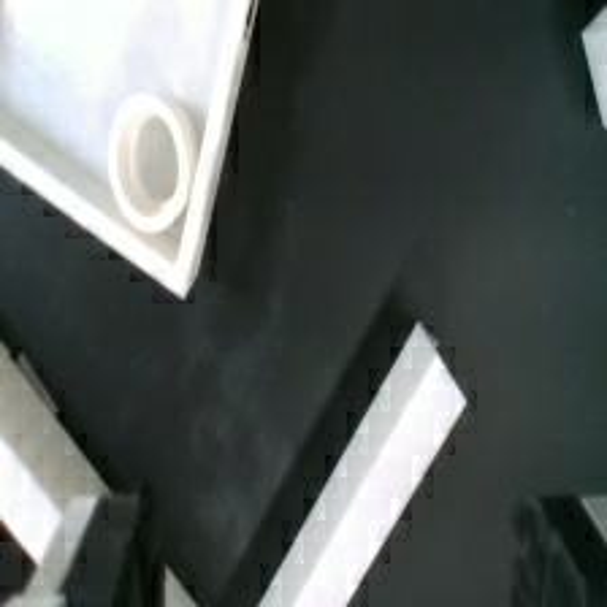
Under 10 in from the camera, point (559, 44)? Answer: yes
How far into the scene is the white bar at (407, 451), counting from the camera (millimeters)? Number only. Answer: 200
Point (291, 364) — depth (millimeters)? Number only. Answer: 224
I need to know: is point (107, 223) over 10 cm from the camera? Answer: yes
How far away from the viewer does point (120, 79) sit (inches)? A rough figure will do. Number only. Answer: 8
